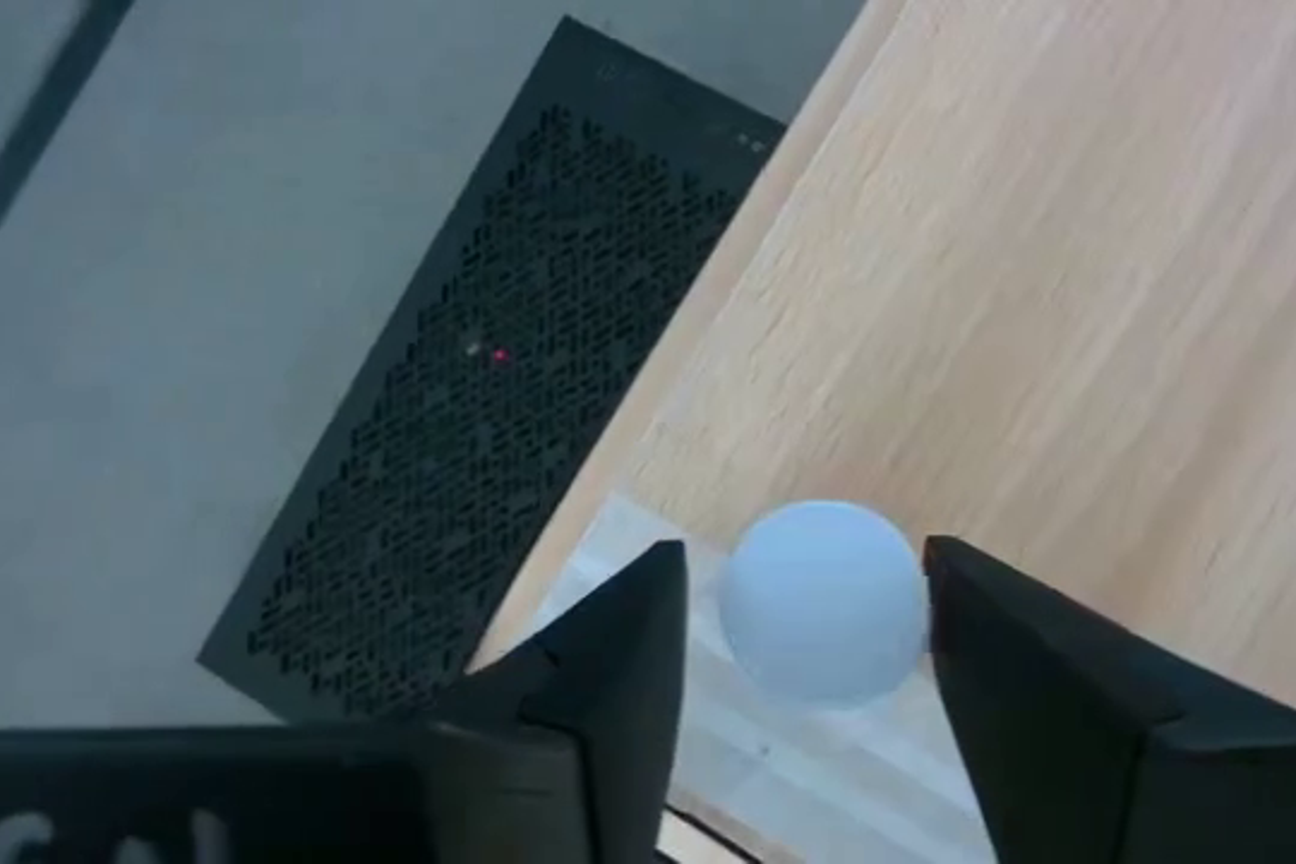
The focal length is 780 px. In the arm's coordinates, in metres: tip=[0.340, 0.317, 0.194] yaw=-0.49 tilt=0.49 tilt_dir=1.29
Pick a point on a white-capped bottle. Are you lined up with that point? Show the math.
White-capped bottle: pixel (824, 598)
Where the gripper would land: (804, 574)
Offset right in the image: about 0.002 m
Offset up in the image: about -0.002 m
Image right, in the arm's axes = (cos(yaw), sin(yaw)) = (cos(-0.49), sin(-0.49)) = (0.882, -0.471)
Image up, in the arm's axes = (-sin(yaw), cos(yaw)) = (0.471, 0.882)
Move = offset right * image right + offset up * image up = 0.002 * (0.882, -0.471) + (-0.002) * (0.471, 0.882) = (0.001, -0.003) m
New position = tip + move = (0.340, 0.317) + (0.001, -0.003) = (0.341, 0.314) m
Length of the move = sqrt(0.001^2 + (-0.003)^2) = 0.003 m
Lined up (within 0.02 m)? 0.003 < 0.02, so yes
